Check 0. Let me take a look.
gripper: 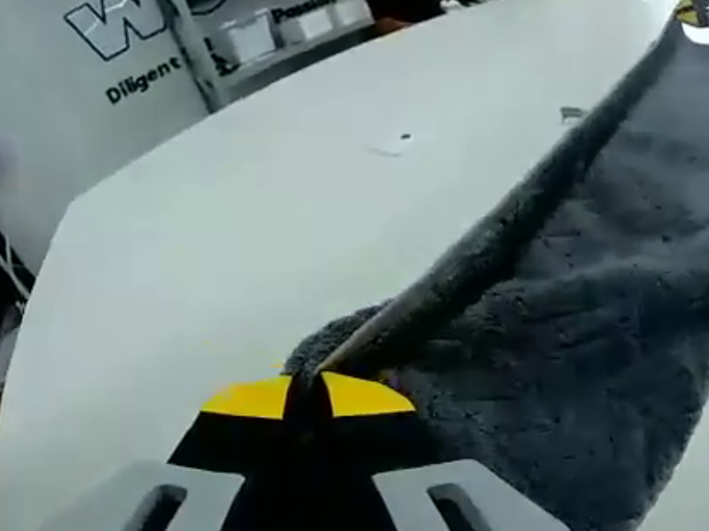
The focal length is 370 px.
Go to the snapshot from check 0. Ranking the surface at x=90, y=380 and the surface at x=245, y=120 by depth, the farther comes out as the surface at x=245, y=120.
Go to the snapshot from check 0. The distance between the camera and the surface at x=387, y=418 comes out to 90 millimetres.
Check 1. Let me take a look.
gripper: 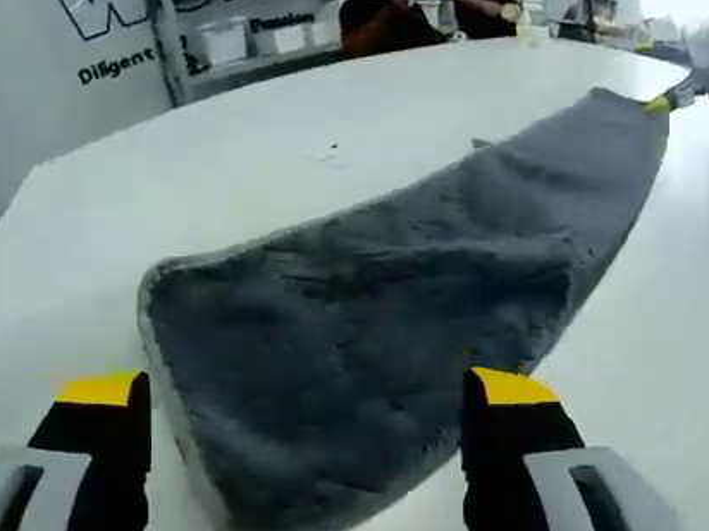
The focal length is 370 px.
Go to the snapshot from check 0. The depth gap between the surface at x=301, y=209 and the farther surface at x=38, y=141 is 1206 millimetres.
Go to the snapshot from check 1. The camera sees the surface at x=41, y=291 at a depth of 238 millimetres.
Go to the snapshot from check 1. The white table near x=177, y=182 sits 389 millimetres from the camera.
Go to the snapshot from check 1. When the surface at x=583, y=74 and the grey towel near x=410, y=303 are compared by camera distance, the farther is the surface at x=583, y=74.
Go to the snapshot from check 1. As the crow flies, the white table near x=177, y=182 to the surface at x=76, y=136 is 2195 millimetres.
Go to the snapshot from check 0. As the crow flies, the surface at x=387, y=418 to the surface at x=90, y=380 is 236 millimetres.
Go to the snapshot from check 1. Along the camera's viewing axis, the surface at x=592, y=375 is 153 millimetres out.
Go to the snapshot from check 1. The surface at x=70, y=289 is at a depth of 239 millimetres.
